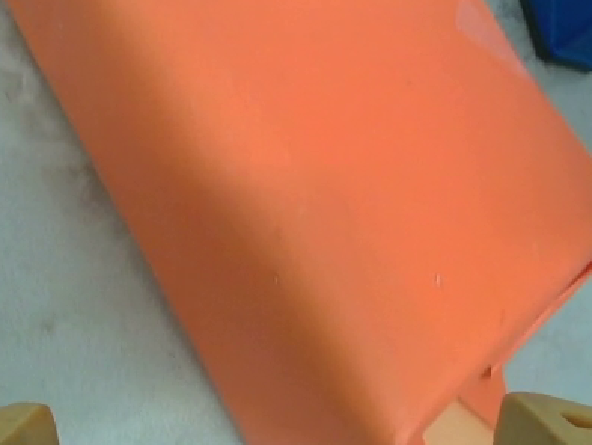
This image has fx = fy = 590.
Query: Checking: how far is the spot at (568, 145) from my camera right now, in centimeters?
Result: 22.2 cm
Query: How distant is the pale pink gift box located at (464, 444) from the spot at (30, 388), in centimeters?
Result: 17.2 cm
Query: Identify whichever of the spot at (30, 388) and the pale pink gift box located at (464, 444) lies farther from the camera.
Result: the pale pink gift box located at (464, 444)
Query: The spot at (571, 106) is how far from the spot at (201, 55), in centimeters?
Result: 30.8 cm
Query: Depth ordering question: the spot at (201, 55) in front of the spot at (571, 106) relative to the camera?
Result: yes
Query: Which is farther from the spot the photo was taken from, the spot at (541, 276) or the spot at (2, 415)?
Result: the spot at (541, 276)
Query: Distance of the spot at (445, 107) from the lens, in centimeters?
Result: 19.4 cm
